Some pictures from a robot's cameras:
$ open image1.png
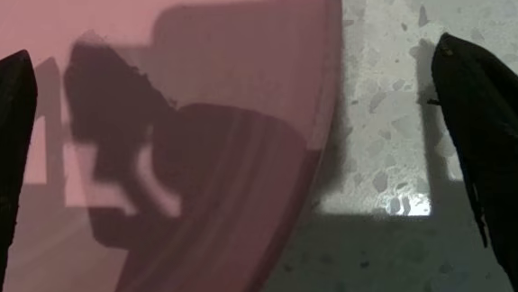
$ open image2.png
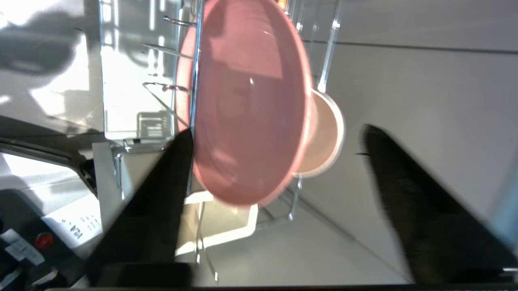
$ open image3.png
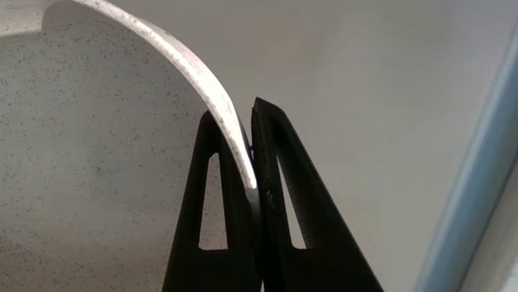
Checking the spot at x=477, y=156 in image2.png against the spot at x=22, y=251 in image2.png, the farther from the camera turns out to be the spot at x=22, y=251 in image2.png.
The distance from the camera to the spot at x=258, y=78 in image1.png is 14.0 centimeters.
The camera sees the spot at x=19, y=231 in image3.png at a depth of 16.8 centimeters.
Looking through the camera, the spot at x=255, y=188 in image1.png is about 13.6 centimeters away.
